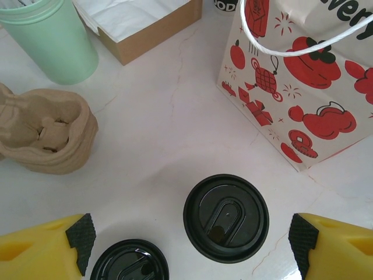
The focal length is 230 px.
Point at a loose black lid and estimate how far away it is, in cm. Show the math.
Position in the image: (129, 263)
Edges: (98, 259), (165, 259)
Size in the image = 165 - 98 = 67 px
Physical size ≈ 8.1 cm
Distance from the camera = focal length * physical size / size in the image = 230 * 8.1 / 67 = 27.8 cm
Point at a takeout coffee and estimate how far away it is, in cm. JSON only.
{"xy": [226, 217], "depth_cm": 22.8}
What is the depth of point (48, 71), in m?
0.398
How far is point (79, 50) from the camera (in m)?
0.387
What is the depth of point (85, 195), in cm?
35.1
